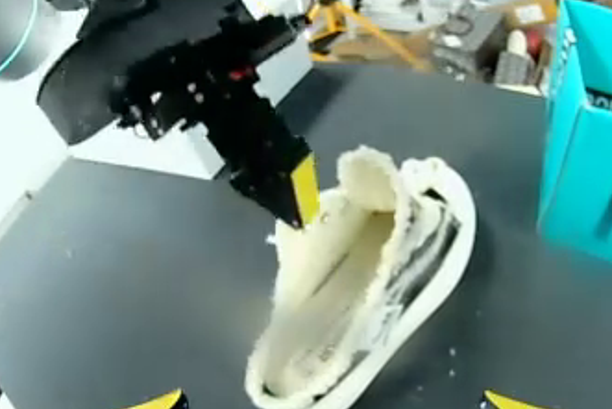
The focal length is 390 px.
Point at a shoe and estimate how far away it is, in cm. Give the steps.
Position in the image: (385, 211)
Endpoints: (283, 224), (409, 336)
Size in pixels = √((409 - 283)² + (336 - 224)²) = 169 px
Physical size ≈ 12.5 cm
Distance = focal length · physical size / size in pixels = 390 · 12.5 / 169 = 28.8 cm
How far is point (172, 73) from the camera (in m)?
0.154
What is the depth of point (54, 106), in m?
0.124
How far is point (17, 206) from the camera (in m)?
0.854
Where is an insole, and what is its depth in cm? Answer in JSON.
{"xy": [307, 341], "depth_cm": 29.2}
